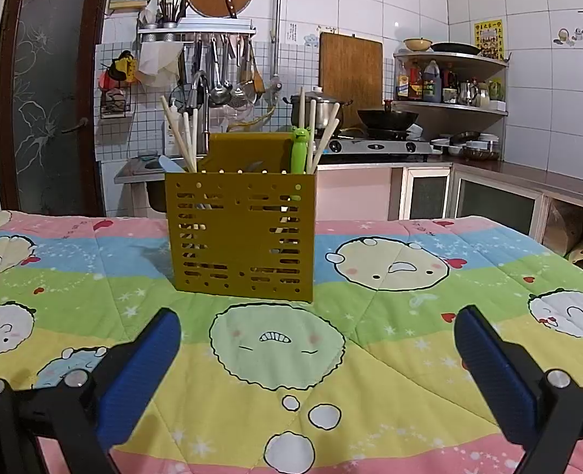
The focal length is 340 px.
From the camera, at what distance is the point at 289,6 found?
1.529 m

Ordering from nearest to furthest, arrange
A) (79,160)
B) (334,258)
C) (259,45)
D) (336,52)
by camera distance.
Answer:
(334,258)
(79,160)
(259,45)
(336,52)

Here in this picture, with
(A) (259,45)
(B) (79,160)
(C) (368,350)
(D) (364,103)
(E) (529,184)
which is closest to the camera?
(C) (368,350)

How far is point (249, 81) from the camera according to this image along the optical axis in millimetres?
1546

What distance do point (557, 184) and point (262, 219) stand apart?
1.439 m

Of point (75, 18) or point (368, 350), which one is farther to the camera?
point (75, 18)

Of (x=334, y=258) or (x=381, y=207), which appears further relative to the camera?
(x=381, y=207)

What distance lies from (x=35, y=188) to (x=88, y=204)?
34.1cm

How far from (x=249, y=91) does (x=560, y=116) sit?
1.734 meters

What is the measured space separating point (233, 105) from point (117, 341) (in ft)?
4.964

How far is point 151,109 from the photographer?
1.483 meters

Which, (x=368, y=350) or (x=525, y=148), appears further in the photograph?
(x=525, y=148)

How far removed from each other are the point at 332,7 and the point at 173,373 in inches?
79.58

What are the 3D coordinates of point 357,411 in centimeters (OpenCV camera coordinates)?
(4.1, 11.6, 19.8)

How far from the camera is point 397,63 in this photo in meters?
1.875

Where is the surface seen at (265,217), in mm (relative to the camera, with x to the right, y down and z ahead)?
(-24, -19, 319)

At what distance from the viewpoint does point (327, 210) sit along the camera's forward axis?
1.421 m

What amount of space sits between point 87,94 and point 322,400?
1.730 metres

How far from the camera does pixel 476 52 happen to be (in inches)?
64.36

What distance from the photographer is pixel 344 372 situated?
0.237m

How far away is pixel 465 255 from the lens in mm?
409

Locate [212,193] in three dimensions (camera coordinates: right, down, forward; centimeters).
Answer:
(-7.7, -4.1, 31.7)

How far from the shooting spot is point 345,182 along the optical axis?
4.608 feet
